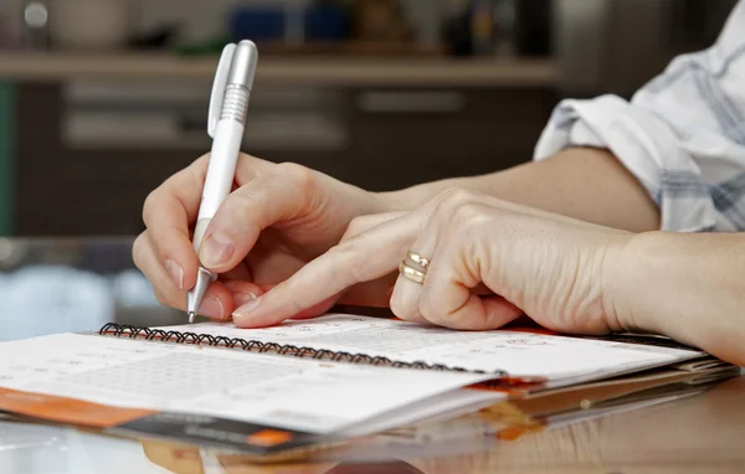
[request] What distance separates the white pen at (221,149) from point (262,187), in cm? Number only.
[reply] 3.2
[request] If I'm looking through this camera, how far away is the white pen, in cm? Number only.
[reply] 80.0
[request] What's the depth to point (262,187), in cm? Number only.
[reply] 78.4
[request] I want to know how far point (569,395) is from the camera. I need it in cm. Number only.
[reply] 60.1
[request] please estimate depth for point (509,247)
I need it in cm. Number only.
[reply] 69.7
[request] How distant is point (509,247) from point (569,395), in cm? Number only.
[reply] 11.0
